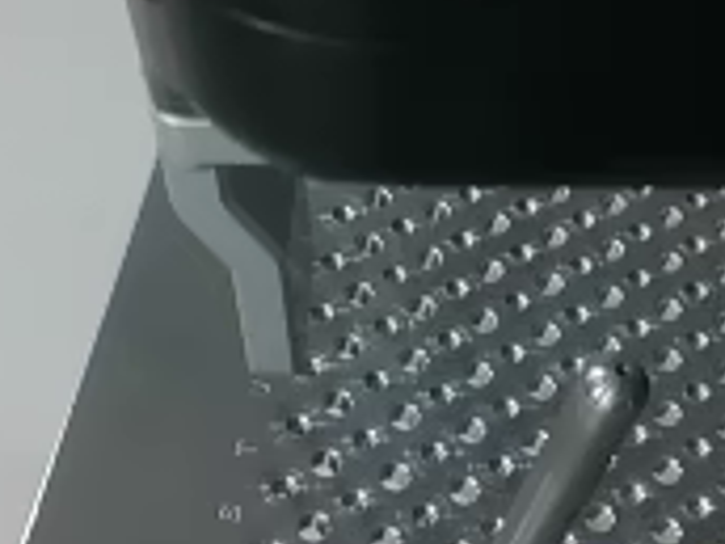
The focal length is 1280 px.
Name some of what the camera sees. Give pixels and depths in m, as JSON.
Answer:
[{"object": "upright post", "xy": [524, 541], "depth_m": 0.243}]

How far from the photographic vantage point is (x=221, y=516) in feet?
1.142

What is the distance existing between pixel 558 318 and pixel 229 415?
0.109 meters

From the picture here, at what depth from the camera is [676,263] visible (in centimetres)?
42.7

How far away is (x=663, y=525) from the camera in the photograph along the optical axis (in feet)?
1.207

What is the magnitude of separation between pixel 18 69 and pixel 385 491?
20.0 cm

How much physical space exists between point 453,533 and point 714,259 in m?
0.142

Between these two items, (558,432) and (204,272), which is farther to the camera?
(204,272)

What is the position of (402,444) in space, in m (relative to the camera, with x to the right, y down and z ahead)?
(0.012, 0.050, 0.369)

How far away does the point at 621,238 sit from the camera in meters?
0.427

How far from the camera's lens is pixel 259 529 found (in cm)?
34.8

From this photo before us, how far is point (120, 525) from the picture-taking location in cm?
34.3

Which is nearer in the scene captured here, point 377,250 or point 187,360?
point 187,360

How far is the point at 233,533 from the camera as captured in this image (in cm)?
34.6

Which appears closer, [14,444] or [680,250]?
[14,444]

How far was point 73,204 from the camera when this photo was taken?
1.356 feet

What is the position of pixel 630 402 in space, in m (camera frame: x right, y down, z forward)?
(0.043, 0.021, 0.204)

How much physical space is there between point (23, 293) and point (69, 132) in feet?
0.226
